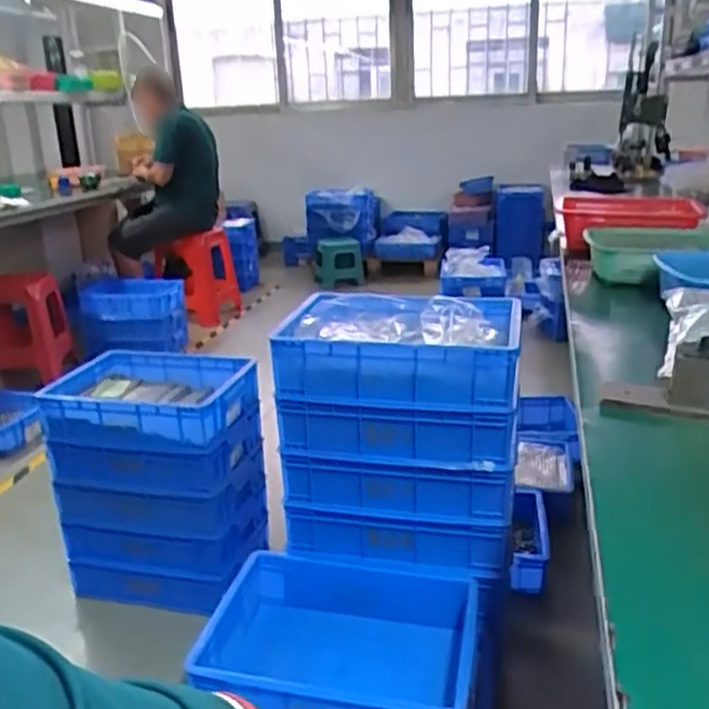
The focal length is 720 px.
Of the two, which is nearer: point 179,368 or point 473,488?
point 473,488

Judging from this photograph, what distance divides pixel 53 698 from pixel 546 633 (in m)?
1.391

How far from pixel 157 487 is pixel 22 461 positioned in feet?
3.235

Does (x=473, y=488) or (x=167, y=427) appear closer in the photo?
(x=473, y=488)

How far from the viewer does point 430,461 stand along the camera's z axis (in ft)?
3.906

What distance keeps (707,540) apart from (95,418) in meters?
1.212

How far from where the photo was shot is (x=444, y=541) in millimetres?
1233

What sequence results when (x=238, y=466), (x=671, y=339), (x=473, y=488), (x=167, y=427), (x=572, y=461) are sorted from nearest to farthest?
(x=671, y=339) → (x=473, y=488) → (x=167, y=427) → (x=238, y=466) → (x=572, y=461)

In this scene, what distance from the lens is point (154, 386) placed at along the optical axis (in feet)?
5.394

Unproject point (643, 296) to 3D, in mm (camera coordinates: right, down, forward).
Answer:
(514, -103, 1282)

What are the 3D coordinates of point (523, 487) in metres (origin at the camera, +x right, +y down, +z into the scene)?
(0.433, 0.342, 1.850)

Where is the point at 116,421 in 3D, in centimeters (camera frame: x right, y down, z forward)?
(-49.2, 13.9, 148.8)

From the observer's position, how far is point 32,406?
2472 mm

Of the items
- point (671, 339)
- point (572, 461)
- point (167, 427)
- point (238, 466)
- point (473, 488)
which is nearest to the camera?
point (671, 339)

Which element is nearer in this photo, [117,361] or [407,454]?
[407,454]

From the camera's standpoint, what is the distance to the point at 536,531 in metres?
1.753

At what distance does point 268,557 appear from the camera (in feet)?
4.241

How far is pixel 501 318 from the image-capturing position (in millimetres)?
1334

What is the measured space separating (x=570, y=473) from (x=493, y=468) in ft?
3.101

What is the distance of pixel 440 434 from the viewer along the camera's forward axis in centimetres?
116.9

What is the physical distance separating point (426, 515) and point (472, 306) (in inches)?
15.63

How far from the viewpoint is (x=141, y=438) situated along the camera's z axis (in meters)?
1.487

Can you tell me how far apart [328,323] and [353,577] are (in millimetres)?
455
